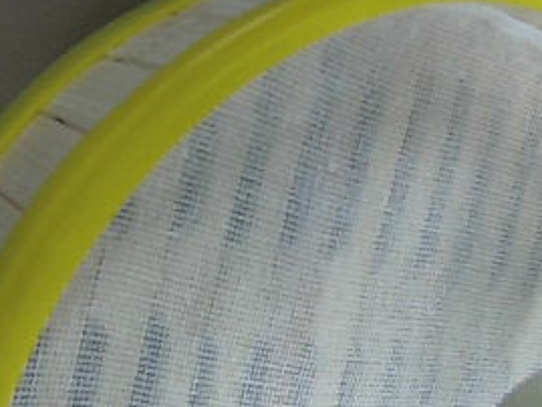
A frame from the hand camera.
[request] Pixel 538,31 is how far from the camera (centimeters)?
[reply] 22.8 centimeters
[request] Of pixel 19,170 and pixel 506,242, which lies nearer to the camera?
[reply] pixel 19,170
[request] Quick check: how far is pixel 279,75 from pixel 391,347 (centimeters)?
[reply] 8.0 centimeters
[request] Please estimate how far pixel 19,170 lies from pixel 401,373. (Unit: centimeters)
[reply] 11.6 centimeters
